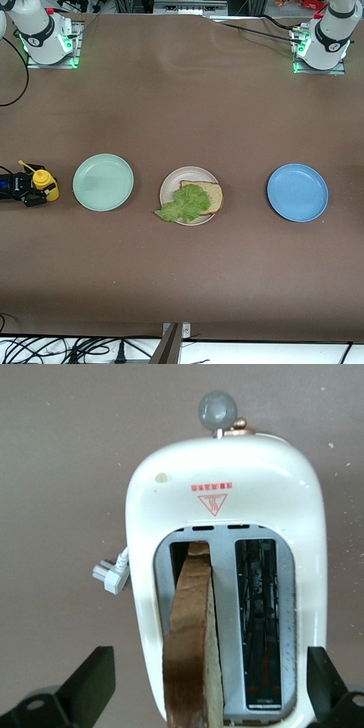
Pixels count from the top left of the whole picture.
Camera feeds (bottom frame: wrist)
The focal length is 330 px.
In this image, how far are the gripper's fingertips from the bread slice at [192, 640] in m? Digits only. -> 0.011
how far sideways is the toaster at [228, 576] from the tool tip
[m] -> 0.008 right
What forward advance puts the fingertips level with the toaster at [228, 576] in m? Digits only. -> 0.052
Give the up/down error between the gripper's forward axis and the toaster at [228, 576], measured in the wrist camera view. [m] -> 0.027 up
